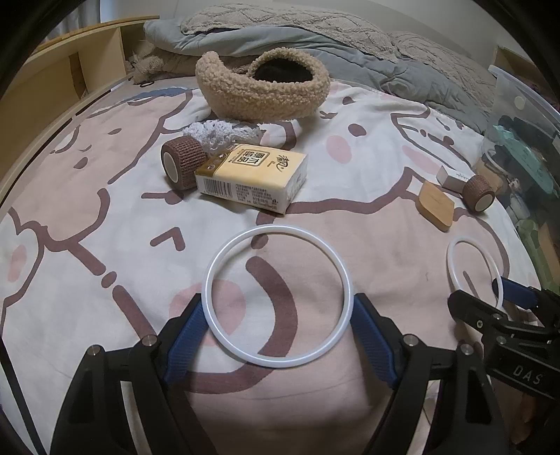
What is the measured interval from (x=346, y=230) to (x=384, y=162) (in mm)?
112

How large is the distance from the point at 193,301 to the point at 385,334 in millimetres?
93

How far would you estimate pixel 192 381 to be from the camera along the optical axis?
8.3 cm

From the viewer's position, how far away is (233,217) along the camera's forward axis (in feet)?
0.494

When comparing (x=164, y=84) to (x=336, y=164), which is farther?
(x=164, y=84)

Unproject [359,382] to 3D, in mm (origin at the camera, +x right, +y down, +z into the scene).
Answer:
(41, 71, 85)

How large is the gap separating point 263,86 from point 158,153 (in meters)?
0.140

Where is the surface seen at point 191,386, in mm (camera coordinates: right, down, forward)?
(-42, 71, 82)

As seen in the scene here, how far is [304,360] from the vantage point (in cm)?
9.2

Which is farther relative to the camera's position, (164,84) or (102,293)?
(164,84)

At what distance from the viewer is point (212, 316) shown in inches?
3.97

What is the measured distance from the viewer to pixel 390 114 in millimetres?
258

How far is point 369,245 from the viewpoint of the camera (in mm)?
135

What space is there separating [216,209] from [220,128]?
8.0 cm

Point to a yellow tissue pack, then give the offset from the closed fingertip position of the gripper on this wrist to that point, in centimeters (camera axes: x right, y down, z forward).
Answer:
(254, 177), offset (-1.5, -7.6, 0.7)

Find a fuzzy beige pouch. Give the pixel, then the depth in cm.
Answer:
(263, 86), 15.2 cm

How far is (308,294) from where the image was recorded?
0.113 metres

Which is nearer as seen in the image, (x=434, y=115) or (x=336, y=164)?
(x=336, y=164)

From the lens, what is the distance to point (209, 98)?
6.78 inches
